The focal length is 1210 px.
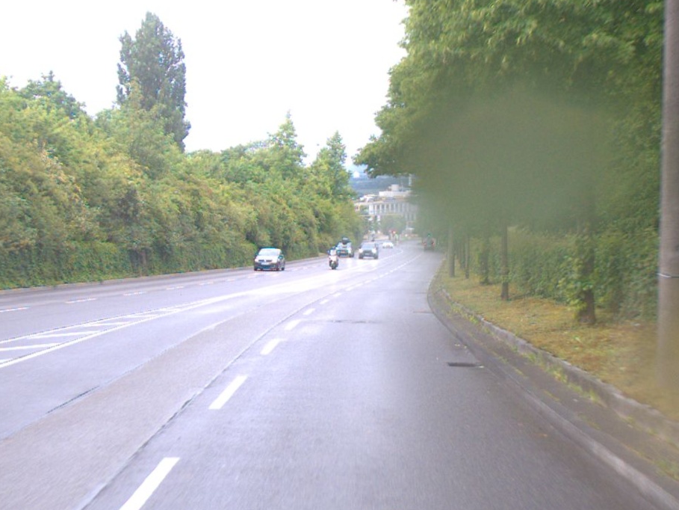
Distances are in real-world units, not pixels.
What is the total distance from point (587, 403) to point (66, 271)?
121 feet

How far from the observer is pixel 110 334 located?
2168 centimetres

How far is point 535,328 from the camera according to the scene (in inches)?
711

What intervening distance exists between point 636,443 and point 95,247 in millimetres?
42661

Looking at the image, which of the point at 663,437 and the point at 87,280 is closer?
the point at 663,437

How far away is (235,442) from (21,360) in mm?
7502

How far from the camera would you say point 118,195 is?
5486 cm

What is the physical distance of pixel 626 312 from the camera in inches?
715

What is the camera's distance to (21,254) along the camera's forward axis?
41.2m

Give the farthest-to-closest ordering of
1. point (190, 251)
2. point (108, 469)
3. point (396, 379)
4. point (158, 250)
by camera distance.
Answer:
point (190, 251)
point (158, 250)
point (396, 379)
point (108, 469)

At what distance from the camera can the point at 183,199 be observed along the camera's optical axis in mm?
67829

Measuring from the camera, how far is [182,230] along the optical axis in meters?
67.0

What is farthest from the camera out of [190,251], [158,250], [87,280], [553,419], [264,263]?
[264,263]

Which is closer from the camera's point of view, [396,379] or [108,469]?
[108,469]

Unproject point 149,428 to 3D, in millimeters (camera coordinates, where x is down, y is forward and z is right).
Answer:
(1451, 10641, -1665)

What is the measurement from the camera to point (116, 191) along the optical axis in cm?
5223

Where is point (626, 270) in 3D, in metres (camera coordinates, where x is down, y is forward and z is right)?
(0.21, 17.73, 4.25)

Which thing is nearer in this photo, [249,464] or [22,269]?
[249,464]

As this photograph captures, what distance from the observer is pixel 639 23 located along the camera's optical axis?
16020 millimetres

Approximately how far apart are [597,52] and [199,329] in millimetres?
10591

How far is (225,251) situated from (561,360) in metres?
65.2

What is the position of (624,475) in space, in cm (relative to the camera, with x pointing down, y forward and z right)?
(146, 837, 199)

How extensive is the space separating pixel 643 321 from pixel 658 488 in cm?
931
